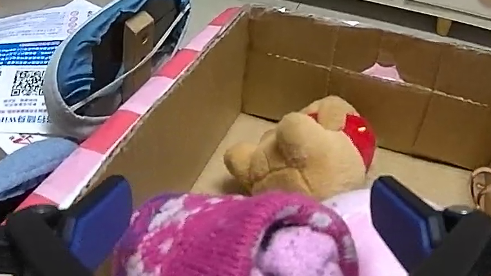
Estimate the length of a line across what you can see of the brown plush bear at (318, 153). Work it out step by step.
Physical span ≈ 8.6 cm
Endpoints: (240, 189), (372, 129)
Span in the image = √((372 - 240)² + (189 - 129)²) = 145 px
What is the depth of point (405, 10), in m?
1.385
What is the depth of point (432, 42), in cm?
28.9
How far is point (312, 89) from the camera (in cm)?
32.8
